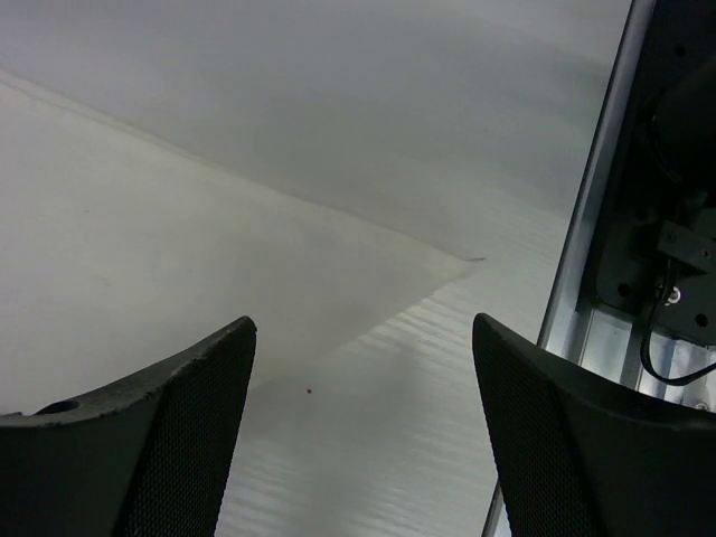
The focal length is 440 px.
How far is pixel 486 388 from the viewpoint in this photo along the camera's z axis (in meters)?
0.133

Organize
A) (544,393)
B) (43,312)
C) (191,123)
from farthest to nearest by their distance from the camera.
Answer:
(191,123)
(43,312)
(544,393)

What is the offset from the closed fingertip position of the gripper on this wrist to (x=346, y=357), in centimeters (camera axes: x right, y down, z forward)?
(-0.6, 2.1, 4.8)

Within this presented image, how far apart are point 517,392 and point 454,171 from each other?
0.141m

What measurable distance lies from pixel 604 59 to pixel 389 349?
204 millimetres

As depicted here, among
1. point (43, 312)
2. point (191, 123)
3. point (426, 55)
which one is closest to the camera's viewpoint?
point (43, 312)

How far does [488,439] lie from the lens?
0.645ft

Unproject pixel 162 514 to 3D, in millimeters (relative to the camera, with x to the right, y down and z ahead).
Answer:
(-39, 47, 83)

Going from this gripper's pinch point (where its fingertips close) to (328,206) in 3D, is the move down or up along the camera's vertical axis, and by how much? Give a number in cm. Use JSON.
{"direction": "up", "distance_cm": 4.9}

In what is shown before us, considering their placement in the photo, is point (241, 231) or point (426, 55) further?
point (426, 55)

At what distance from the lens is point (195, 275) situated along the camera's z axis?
0.649ft

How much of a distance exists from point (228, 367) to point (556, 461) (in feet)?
0.274

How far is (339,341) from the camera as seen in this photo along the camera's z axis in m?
0.199

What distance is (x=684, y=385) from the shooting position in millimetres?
201

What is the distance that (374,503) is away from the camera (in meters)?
0.186

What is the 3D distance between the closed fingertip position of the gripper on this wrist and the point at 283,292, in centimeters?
6.3

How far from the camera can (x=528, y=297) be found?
0.212m

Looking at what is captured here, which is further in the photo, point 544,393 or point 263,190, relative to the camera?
point 263,190

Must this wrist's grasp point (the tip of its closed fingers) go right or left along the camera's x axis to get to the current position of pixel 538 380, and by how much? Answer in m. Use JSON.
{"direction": "right", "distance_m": 0.038}

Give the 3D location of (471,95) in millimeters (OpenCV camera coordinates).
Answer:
(57, -93, 232)

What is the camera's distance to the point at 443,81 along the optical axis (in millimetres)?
232

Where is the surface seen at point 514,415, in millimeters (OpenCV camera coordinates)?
(37, 36, 107)

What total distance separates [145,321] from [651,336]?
23.7 centimetres

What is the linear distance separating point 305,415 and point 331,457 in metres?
0.021

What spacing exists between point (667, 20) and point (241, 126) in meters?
0.243

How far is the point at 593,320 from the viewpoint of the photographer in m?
0.212
